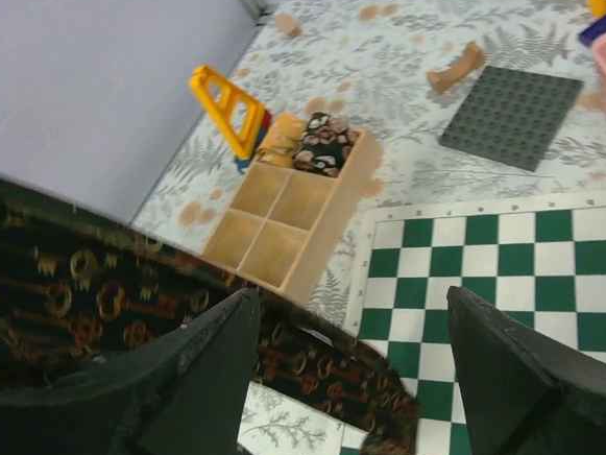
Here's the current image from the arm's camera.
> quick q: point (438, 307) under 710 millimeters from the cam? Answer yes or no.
yes
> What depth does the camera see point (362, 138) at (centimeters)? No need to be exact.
57 centimeters
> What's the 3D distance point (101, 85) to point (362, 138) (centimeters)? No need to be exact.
51 centimeters
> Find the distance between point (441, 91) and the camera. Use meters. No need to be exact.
0.60 meters
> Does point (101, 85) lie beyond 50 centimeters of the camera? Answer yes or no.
yes
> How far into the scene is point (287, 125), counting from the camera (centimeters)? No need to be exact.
62 centimeters
